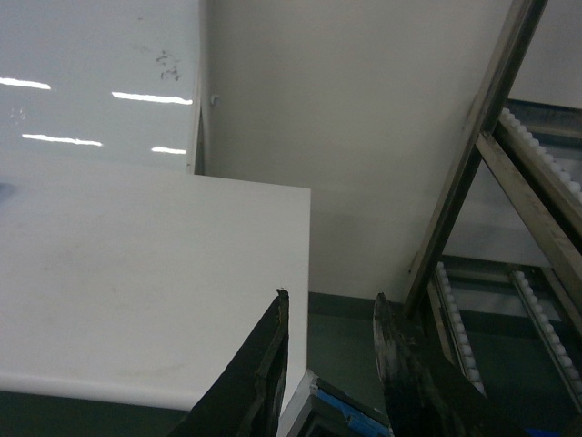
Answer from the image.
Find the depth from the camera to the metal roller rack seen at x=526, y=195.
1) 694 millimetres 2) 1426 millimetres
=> 1
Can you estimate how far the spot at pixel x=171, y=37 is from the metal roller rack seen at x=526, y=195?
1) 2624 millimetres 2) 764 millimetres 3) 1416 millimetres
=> 2
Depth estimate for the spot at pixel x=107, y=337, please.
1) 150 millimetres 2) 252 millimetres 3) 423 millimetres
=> 3
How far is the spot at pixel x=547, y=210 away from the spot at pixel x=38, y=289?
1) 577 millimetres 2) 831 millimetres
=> 2
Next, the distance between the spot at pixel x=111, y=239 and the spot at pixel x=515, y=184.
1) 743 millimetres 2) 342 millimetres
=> 1
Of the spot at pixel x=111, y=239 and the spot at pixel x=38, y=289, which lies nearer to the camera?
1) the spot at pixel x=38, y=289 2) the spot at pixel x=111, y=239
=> 1
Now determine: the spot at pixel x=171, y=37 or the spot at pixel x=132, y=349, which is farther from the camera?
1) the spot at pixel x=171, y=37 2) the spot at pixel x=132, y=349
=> 1
